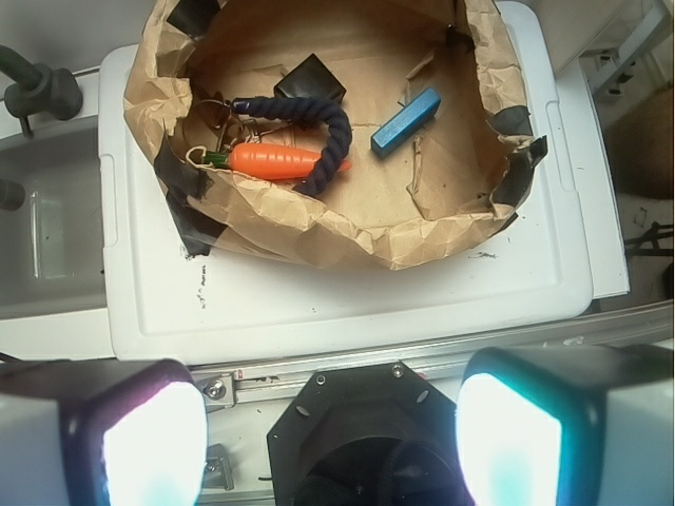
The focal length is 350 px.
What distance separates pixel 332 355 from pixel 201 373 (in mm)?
112

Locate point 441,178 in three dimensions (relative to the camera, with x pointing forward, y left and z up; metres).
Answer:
(0.297, -0.104, 0.068)

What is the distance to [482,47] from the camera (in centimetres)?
20.3

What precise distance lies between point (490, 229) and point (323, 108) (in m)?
0.156

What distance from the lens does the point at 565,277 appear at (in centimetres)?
29.0

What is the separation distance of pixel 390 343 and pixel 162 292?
0.200m

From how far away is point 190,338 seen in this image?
11.57 inches

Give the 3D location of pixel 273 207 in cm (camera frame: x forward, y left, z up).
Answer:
(19.1, 2.6, 2.8)

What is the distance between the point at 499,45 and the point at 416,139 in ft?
0.347

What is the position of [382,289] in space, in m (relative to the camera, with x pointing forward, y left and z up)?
(0.292, -0.052, -0.026)

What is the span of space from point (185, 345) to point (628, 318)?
1.295 ft

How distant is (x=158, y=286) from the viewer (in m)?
0.299

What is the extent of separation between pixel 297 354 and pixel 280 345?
0.68 inches

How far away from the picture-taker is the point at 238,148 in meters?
0.281

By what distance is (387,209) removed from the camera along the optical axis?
29.7 cm

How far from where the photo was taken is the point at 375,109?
0.307 metres

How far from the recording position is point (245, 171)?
28.1 cm

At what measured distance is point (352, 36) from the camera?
1.007 ft
